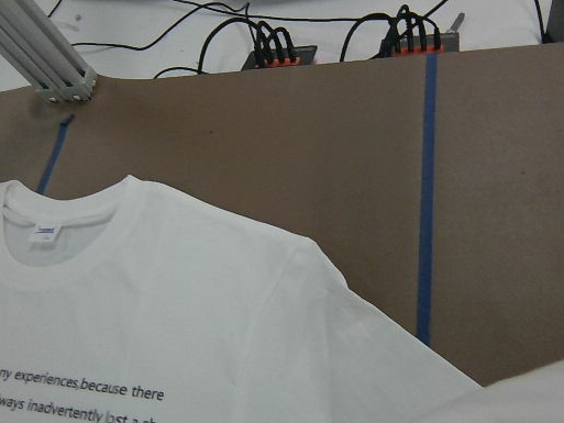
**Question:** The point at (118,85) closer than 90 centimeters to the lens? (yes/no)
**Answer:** yes

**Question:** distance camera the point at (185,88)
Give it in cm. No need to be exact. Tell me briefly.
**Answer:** Estimated at 56 centimeters.

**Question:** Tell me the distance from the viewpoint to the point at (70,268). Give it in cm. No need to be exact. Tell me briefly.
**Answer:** I'd say 49 centimeters.

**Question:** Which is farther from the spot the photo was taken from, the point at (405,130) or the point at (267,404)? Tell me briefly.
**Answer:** The point at (405,130), I'd say.

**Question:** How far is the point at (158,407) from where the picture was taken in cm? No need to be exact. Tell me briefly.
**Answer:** 39 centimeters, roughly.

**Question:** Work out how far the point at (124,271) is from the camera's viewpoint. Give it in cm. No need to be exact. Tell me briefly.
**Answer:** Its depth is about 47 centimeters.

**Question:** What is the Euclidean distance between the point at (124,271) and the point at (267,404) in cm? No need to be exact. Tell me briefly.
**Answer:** Straight line: 19 centimeters.

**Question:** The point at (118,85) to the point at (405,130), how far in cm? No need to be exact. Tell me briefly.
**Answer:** 34 centimeters

